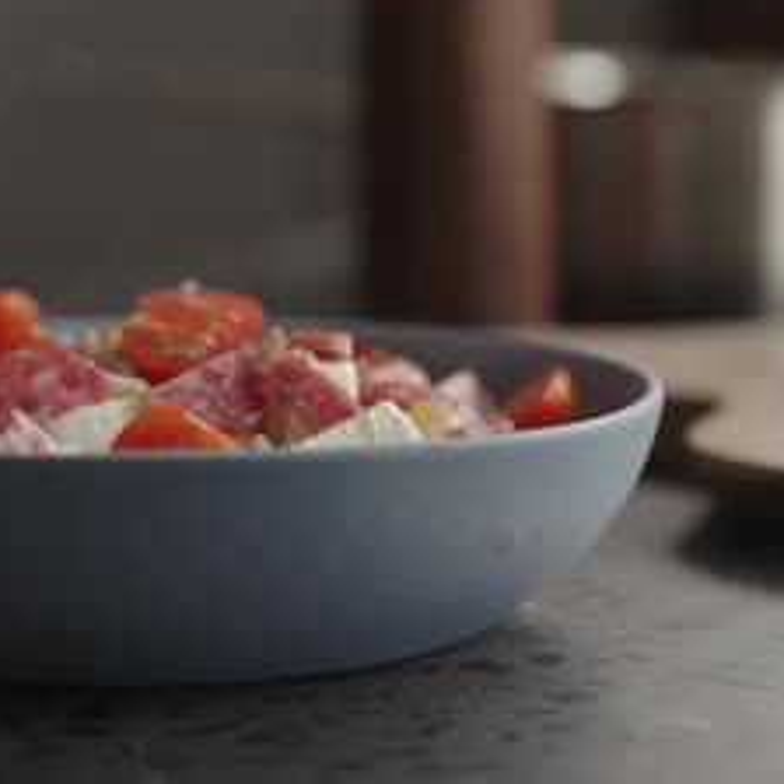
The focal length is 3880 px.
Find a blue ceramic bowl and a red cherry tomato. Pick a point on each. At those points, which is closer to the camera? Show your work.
Blue ceramic bowl: at (155, 530), depth ≈ 81.9 cm
Red cherry tomato: at (187, 330), depth ≈ 91.3 cm
Comparison: 81.9 < 91.3
Closer: blue ceramic bowl
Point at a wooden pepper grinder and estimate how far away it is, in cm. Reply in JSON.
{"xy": [460, 22], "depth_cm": 134.3}
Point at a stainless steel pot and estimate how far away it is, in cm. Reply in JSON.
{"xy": [729, 183], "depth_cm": 146.5}
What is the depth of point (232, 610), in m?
0.832
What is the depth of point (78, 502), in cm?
81.5
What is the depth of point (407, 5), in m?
1.347
